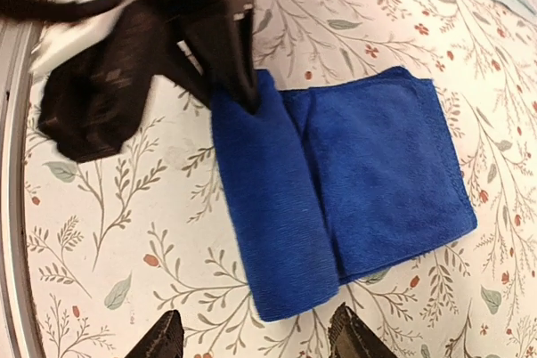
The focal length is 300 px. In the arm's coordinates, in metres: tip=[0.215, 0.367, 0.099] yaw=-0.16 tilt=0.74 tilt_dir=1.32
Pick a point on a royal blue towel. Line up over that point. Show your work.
Royal blue towel: at (342, 179)
Spot straight below the gripper: (248, 298)
Error right in the image ≈ 0.064 m
Error up in the image ≈ 0.071 m
Image right, in the arm's axes = (cos(yaw), sin(yaw)) = (cos(-0.16), sin(-0.16)) = (0.987, -0.159)
Image up, in the arm's axes = (-sin(yaw), cos(yaw)) = (0.159, 0.987)
Move = error right · image right + error up · image up = 0.064 · (0.987, -0.159) + 0.071 · (0.159, 0.987) = (0.074, 0.060) m
New position = tip + move = (0.215, 0.367) + (0.074, 0.060) = (0.289, 0.427) m
Length of the move = √(0.074² + 0.060²) = 0.095 m
Lined up already (within 0.02 m)? 0.095 ≥ 0.02, so no
